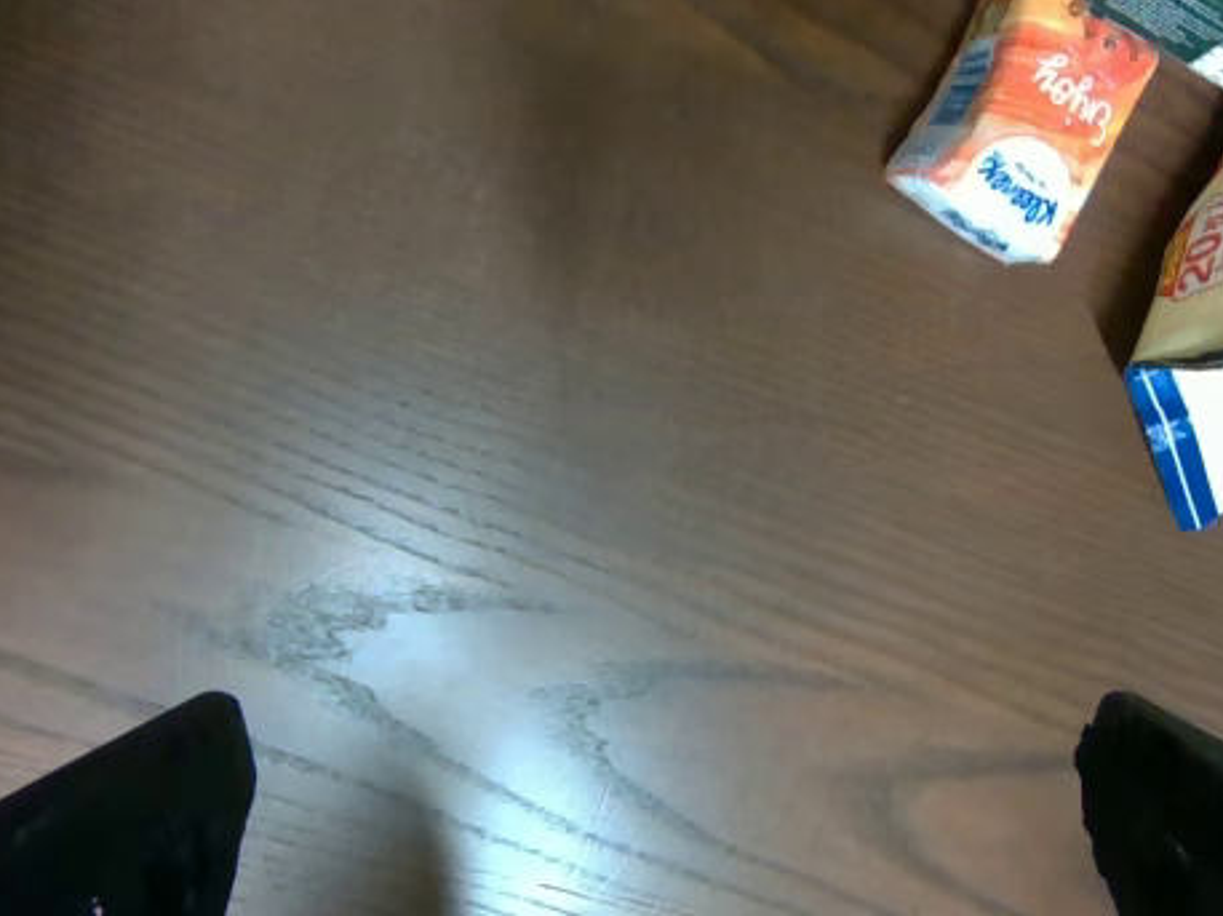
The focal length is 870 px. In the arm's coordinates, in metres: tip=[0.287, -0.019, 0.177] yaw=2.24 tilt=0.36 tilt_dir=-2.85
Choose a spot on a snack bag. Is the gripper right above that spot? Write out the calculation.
Snack bag: at (1000, 158)
Going straight down, the gripper lands at: (571, 474)
Error right in the picture ≈ 0.120 m
Error up in the picture ≈ 0.095 m
Picture right, in the arm's axes = (cos(yaw), sin(yaw)) = (cos(2.24), sin(2.24)) = (-0.620, 0.784)
Picture up, in the arm's axes = (-sin(yaw), cos(yaw)) = (-0.784, -0.620)
Move = error right · picture right + error up · picture up = 0.120 · (-0.620, 0.784) + 0.095 · (-0.784, -0.620) = (-0.149, 0.035) m
Target = tip + move = (0.287, -0.019) + (-0.149, 0.035) = (0.138, 0.016) m
Length of the move = √((-0.149)² + 0.035²) = 0.153 m
Lined up (within 0.02 m)? 0.153 ≥ 0.02, so no
